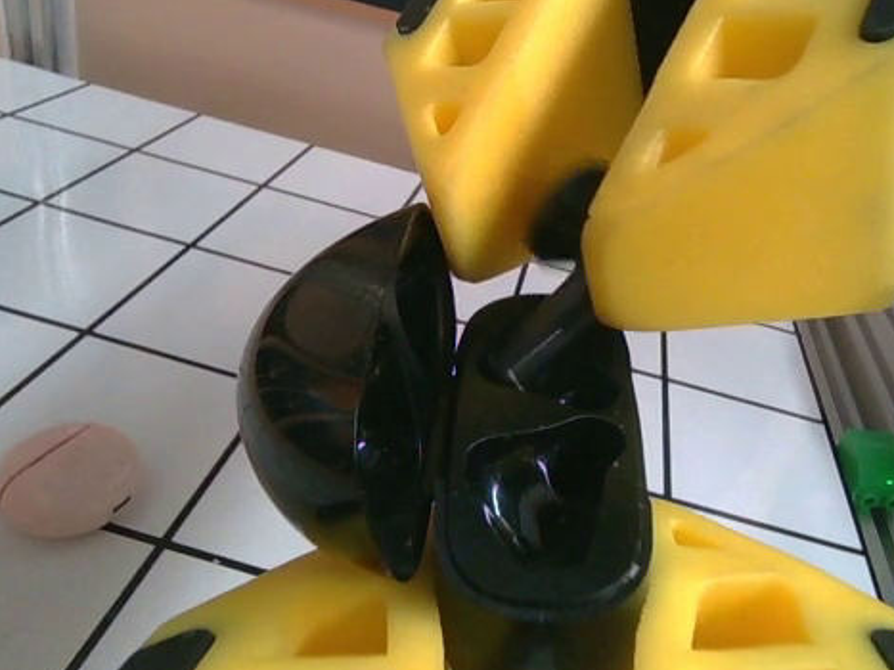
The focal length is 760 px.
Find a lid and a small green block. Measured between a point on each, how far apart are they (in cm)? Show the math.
Lid: pixel (347, 360), depth ~ 6.5 cm
Small green block: pixel (873, 462), depth ~ 41.4 cm
Difference across the image ~ 23.2 cm
Depth difference = 41.4 - 6.5 = 34.9 cm
Distance = sqrt(difference across the image**2 + depth difference**2) = sqrt(23.2**2 + 34.9**2) = 41.9 cm
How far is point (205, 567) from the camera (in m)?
0.28
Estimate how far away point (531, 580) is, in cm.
6.3
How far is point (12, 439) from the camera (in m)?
0.31
